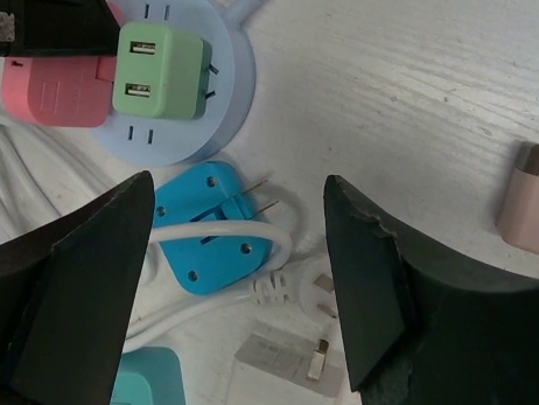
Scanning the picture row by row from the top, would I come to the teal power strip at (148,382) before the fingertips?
no

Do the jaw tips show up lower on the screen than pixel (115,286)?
no

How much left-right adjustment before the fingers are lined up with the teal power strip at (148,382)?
left by 5 centimeters

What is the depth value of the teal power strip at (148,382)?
~25 centimeters

